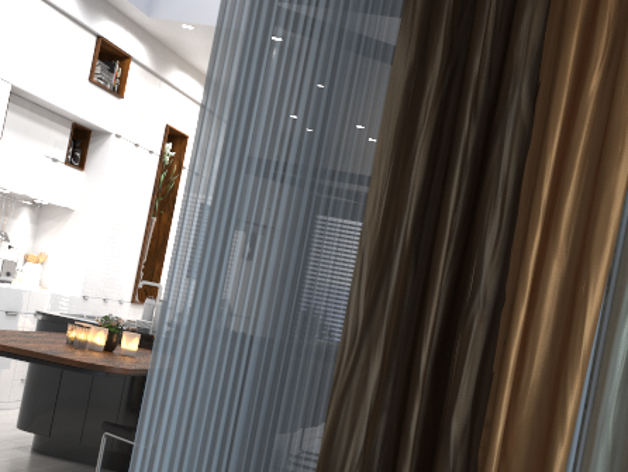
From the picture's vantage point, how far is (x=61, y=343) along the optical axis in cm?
662

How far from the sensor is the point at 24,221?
10637 mm

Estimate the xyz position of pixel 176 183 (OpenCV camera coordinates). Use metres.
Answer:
(-1.39, -0.53, 12.62)

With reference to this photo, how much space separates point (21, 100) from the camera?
9.53m

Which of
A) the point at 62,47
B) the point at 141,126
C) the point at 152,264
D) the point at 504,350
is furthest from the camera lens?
the point at 152,264

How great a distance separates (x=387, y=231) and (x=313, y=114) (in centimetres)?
43

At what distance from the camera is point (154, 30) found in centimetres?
1091

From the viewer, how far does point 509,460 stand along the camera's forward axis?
3.10 meters

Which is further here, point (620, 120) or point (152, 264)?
point (152, 264)

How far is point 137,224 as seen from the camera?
11.8 meters

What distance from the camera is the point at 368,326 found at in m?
3.12

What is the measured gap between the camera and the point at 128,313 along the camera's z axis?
1194 cm

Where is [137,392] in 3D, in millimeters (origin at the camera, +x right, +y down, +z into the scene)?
(-1079, 954, 7583)

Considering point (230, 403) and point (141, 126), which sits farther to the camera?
point (141, 126)

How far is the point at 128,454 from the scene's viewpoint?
24.8 feet

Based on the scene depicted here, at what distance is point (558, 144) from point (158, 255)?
966 centimetres

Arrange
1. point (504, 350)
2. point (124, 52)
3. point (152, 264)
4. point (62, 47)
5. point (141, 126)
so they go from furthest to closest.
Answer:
point (152, 264), point (141, 126), point (124, 52), point (62, 47), point (504, 350)

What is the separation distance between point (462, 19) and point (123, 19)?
7622 mm

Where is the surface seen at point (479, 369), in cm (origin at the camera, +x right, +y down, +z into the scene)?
(42, 34, 314)

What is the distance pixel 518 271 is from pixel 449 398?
359 mm

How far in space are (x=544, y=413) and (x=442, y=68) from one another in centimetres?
91

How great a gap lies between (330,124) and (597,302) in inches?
33.1
